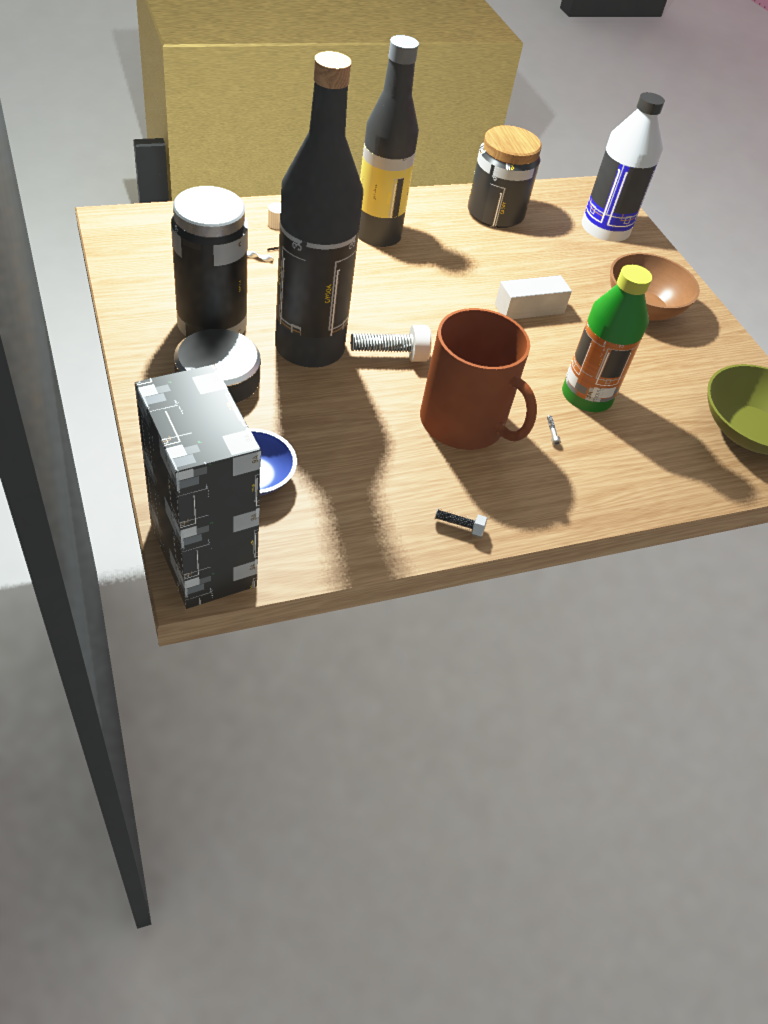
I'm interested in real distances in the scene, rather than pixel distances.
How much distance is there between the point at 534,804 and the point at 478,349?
0.855 m

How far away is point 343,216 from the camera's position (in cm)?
81.0

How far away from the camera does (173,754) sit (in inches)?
56.07

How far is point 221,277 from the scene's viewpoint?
87.4 centimetres

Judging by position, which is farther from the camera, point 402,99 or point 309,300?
point 402,99

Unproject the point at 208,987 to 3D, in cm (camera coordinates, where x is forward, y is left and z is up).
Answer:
(122.0, 24.1, -65.2)

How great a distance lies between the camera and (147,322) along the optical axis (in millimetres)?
952

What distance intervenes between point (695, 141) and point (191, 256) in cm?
271.1

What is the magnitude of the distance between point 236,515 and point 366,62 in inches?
69.09

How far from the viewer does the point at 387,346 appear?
3.107ft

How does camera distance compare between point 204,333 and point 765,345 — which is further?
point 765,345

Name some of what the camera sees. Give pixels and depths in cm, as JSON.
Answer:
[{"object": "mug", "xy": [474, 391], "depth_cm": 83.1}, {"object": "cap", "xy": [274, 215], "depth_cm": 107.8}]

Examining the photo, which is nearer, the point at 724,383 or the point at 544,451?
the point at 544,451

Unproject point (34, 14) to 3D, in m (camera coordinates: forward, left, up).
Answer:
(3.015, 1.184, 1.685)

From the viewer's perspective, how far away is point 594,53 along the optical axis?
3.401m

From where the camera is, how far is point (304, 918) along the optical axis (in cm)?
129.2

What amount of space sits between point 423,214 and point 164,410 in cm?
64.1

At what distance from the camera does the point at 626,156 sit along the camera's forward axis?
1.086m
